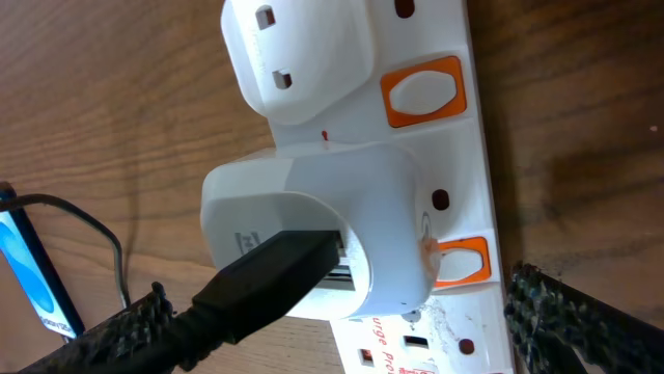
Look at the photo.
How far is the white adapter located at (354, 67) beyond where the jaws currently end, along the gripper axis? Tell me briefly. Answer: Roughly 25 mm.
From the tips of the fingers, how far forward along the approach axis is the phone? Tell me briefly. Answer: Roughly 182 mm.
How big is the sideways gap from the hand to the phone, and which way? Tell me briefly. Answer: Estimate: 284 mm to the left.
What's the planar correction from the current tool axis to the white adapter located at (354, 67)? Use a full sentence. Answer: Move the gripper 7 mm to the right and 62 mm up.
